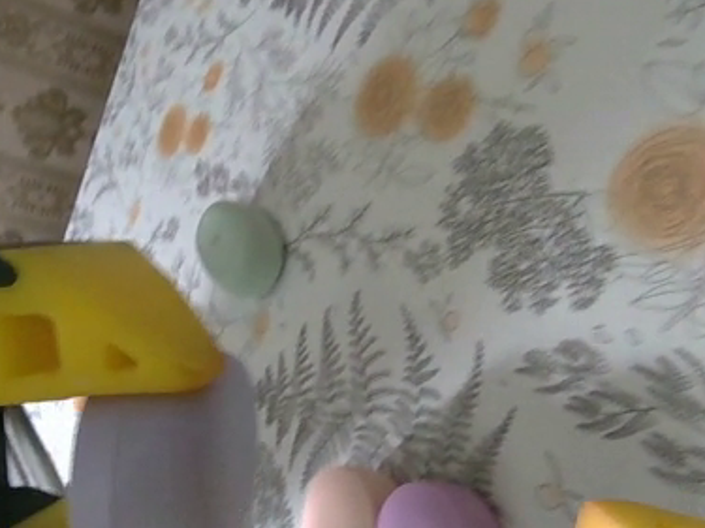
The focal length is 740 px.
Question: The lilac charging case at pixel column 160, row 478 or pixel column 574, row 205: which one is nearer the camera?
Answer: the lilac charging case at pixel column 160, row 478

Question: Depth check: is pixel column 666, row 190 in front of pixel column 234, row 177 from the camera's point of view? Write 1 for yes and 0 for no.
Answer: 1

Question: Is the gap between the camera and pixel column 32, row 329 smaller than 5 centimetres? Write 1 for yes and 0 for no.
Answer: 0

